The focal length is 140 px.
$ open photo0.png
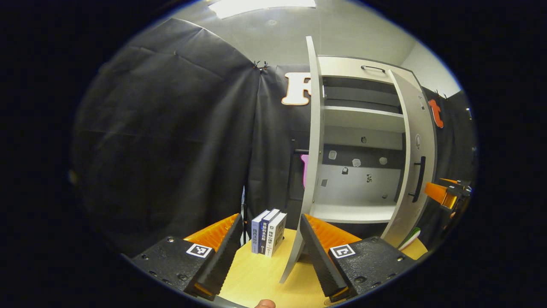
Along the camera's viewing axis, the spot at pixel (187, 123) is 17.7 inches out.
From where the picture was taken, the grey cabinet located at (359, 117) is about 18.9 inches away.
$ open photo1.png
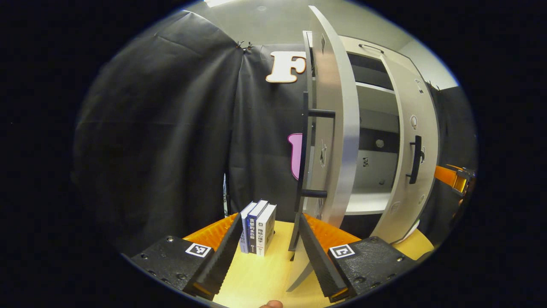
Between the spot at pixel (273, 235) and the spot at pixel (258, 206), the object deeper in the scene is the spot at pixel (273, 235).
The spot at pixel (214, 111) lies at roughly 22.1 inches from the camera.
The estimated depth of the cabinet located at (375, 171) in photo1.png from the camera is 21.7 inches.
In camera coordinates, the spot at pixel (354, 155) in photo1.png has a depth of 3.9 inches.
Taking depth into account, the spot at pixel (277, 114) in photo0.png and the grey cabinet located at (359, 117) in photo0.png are 20.8 inches apart.
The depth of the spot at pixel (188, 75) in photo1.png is 14.7 inches.
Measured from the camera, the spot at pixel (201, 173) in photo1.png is 20.6 inches away.
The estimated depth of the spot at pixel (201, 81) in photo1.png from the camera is 17.5 inches.
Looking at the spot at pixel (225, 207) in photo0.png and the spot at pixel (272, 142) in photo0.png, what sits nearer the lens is the spot at pixel (225, 207) in photo0.png.
